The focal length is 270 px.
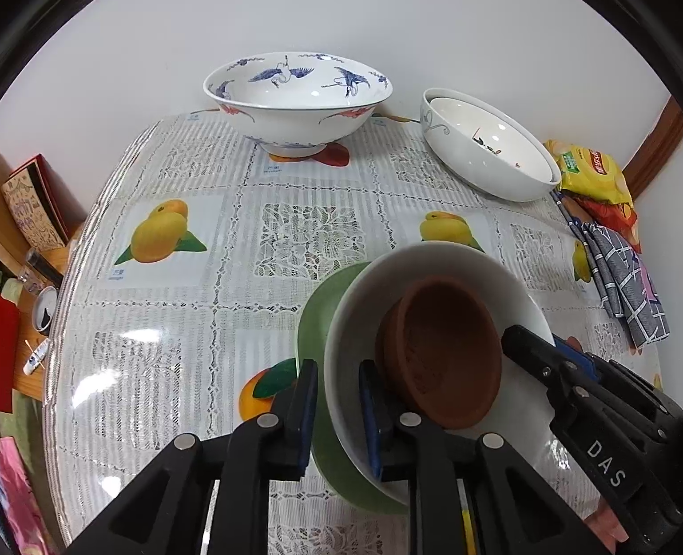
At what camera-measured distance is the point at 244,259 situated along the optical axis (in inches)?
7.52

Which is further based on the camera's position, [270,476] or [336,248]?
[336,248]

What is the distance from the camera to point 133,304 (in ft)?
0.524

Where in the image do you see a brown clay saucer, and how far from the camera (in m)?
(444, 346), 0.128 m

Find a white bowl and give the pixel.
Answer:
(435, 261)

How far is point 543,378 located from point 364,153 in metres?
0.267

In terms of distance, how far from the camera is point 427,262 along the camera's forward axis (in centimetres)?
12.8

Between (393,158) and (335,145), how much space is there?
0.065 metres

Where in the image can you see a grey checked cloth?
(625, 275)

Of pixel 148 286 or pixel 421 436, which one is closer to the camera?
pixel 421 436

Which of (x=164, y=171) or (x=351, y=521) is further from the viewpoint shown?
(x=164, y=171)

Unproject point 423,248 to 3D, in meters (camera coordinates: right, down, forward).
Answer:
(0.039, -0.014, 0.125)

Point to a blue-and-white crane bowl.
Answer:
(297, 101)

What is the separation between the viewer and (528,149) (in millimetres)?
291

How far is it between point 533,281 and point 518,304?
0.476 feet

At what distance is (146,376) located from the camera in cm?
13.9

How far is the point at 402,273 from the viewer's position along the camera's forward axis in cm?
12.5

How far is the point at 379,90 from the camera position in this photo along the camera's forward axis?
225 millimetres

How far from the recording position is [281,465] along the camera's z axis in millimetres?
61

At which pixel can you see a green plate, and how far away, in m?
(317,310), 0.136 m

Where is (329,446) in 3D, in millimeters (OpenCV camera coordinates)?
(-5, 75, 105)

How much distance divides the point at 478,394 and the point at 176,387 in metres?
0.175
